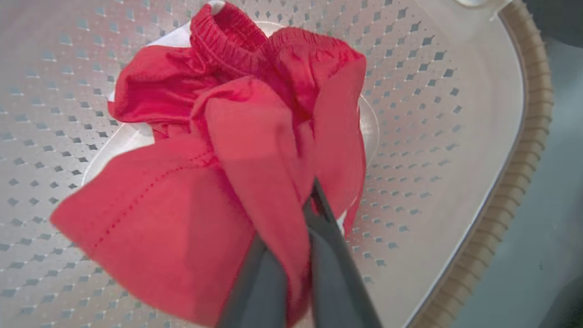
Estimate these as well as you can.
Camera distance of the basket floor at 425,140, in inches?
8.1 inches

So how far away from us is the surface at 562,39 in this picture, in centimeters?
27.6 centimeters

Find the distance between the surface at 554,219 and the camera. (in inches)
12.4 inches

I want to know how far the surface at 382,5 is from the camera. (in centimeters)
18.7 centimeters

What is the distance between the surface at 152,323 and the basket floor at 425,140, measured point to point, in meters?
0.231 meters

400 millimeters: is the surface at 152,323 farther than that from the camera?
no

